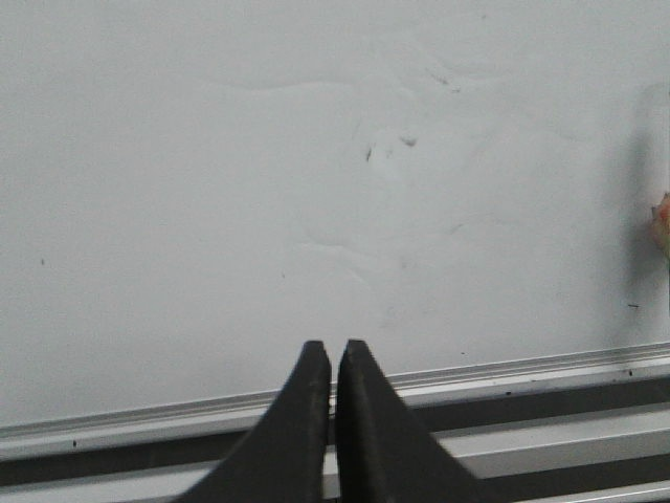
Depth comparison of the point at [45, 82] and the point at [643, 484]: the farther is the point at [643, 484].
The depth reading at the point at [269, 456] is 7.0 cm.
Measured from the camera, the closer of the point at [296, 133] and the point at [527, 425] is the point at [296, 133].
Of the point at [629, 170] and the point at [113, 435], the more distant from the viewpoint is the point at [113, 435].
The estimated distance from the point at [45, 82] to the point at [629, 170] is 24.7 cm.
